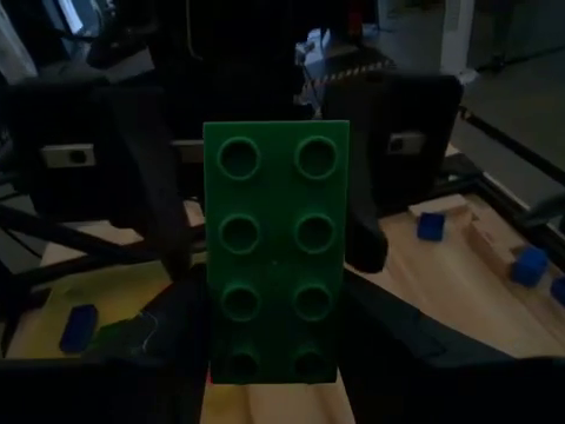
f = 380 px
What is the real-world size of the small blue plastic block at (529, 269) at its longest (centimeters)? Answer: 4.4
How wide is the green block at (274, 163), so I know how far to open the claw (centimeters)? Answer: 3.2
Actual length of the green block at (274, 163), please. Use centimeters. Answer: 6.4
